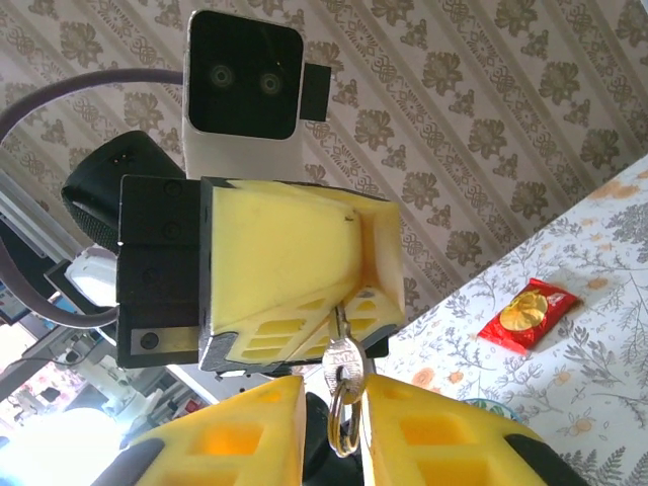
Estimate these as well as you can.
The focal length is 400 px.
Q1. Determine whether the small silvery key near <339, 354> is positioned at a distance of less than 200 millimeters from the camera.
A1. yes

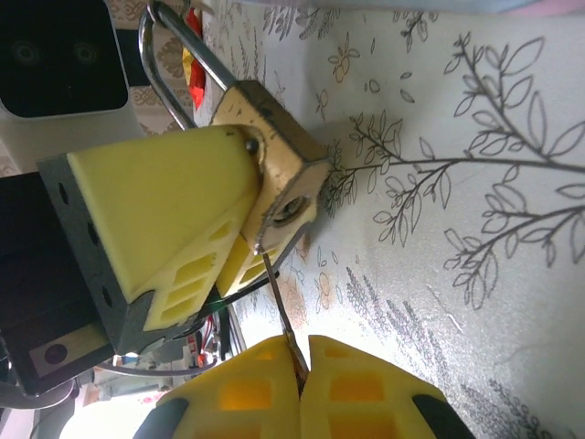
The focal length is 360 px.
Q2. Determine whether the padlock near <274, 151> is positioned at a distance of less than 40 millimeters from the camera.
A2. no

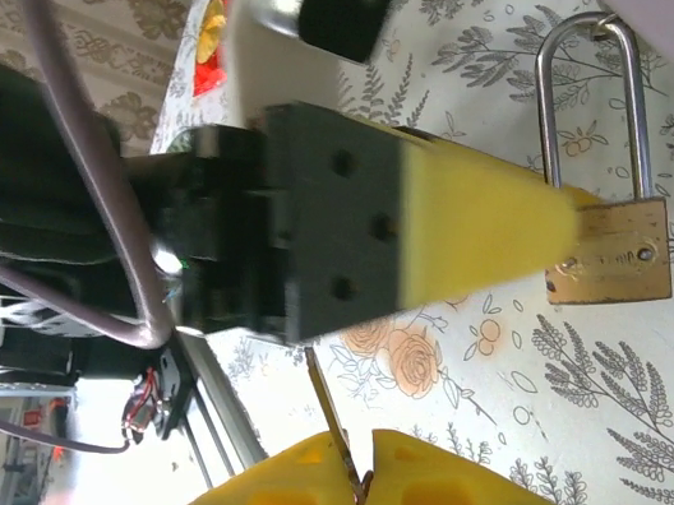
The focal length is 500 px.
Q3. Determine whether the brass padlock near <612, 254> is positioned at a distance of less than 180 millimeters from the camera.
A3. yes

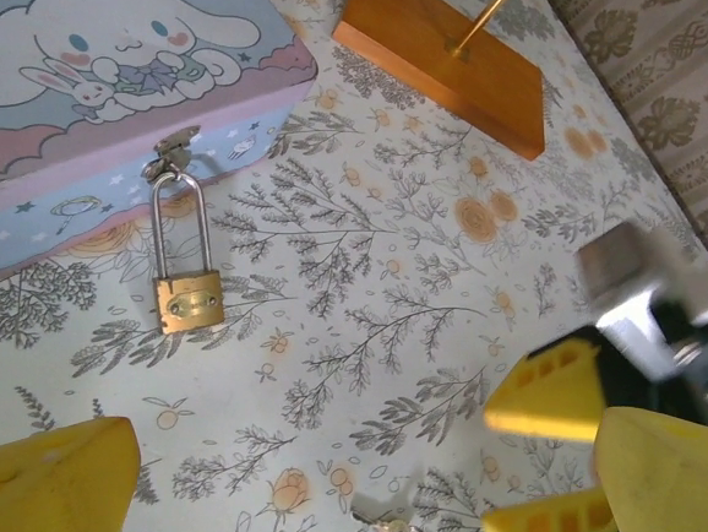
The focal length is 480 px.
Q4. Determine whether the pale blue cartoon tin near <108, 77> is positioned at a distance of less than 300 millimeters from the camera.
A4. yes

